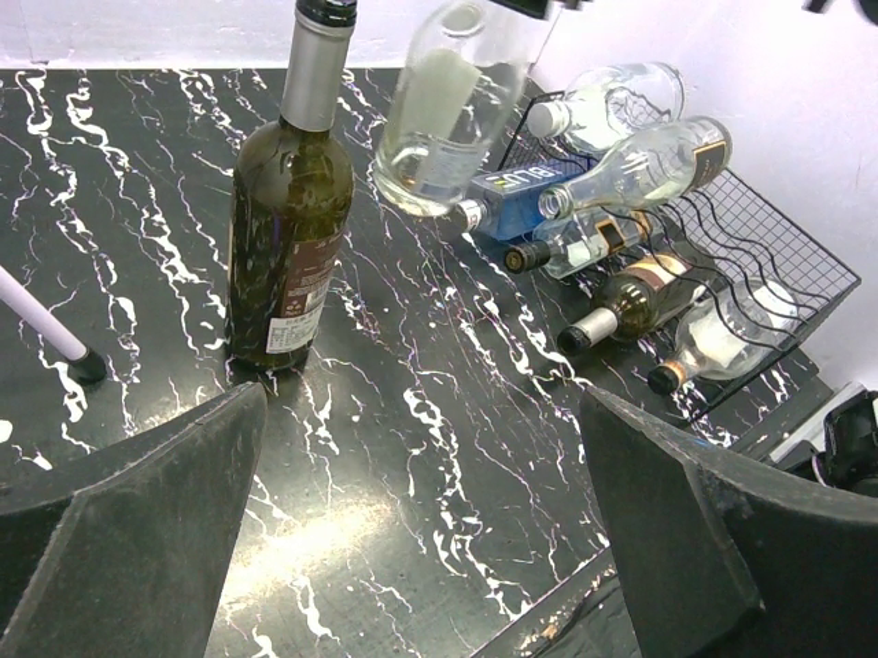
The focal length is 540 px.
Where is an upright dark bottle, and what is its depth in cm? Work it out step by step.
Pixel: (288, 220)
Edge pixels: (233, 181), (353, 189)
Span in the image = √((353 − 233)² + (189 − 181)²) = 120 px
Real span ≈ 7.2 cm
Depth = focal length × real span / span in the image = 540 × 7.2 / 120 = 32.4 cm
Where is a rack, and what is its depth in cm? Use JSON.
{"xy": [789, 261], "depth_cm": 74.9}
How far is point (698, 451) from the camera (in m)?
0.096
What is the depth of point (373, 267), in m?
0.563
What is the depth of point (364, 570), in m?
0.383
